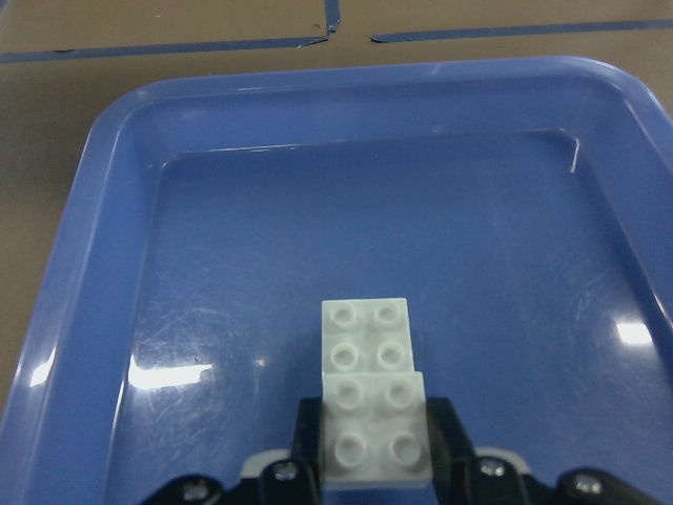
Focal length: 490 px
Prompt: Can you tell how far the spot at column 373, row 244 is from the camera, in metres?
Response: 0.22 metres

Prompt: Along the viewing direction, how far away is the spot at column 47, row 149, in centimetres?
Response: 27 centimetres

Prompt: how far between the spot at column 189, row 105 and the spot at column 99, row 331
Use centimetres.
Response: 12 centimetres

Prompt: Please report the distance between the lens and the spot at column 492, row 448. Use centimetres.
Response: 17 centimetres

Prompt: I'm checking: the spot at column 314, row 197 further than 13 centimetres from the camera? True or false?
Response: true

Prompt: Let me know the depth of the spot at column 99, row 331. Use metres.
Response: 0.19 metres

